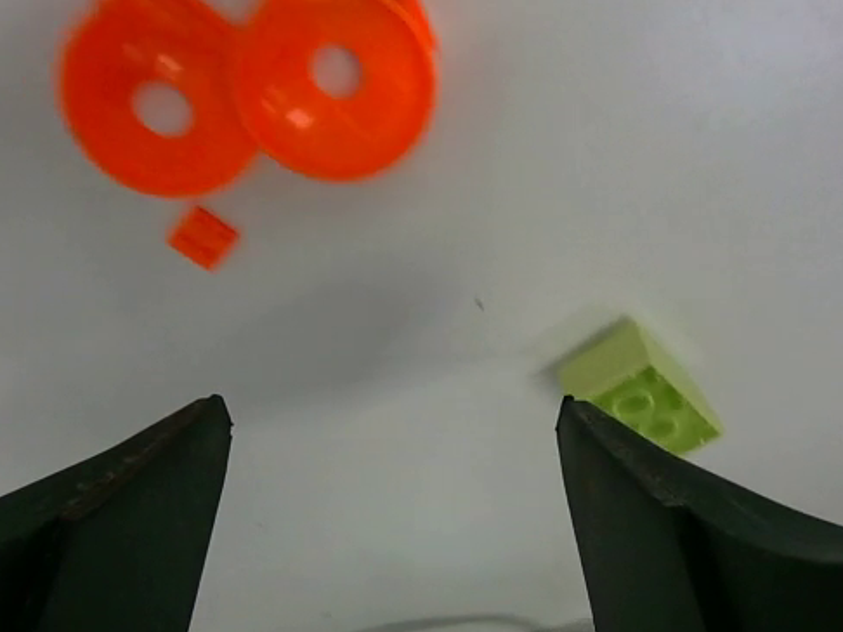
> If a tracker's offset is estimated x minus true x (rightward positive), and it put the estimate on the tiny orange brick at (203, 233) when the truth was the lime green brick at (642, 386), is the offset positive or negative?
negative
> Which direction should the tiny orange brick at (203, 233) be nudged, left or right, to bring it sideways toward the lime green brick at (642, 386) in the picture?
right
